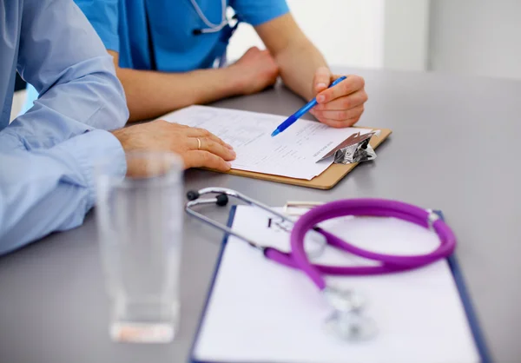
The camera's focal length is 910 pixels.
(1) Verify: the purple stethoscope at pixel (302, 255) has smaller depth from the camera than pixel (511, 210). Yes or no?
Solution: Yes.
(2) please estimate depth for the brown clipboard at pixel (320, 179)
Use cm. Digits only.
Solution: 115.7
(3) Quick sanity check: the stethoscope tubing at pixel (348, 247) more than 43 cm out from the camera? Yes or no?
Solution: Yes.
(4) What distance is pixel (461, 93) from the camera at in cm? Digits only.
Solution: 156.0
